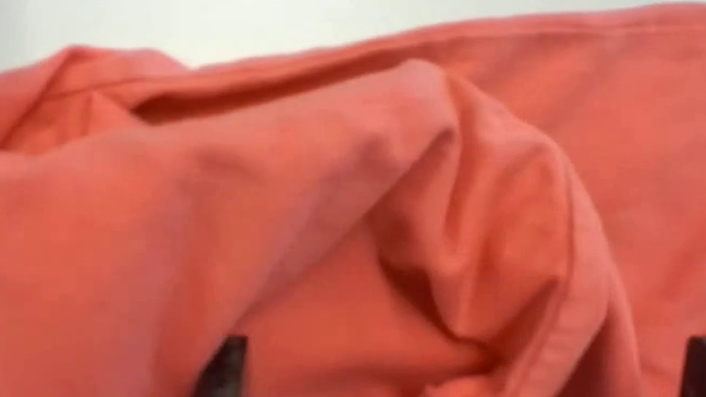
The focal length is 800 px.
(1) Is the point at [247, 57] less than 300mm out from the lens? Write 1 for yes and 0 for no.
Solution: 1
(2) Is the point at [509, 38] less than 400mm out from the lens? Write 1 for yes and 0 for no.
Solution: 1
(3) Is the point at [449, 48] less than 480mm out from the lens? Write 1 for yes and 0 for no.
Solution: 1
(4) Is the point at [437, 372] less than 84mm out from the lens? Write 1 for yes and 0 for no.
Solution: 0
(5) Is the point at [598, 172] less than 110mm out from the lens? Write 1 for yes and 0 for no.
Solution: 0
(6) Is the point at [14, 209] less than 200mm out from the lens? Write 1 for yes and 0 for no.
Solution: 1
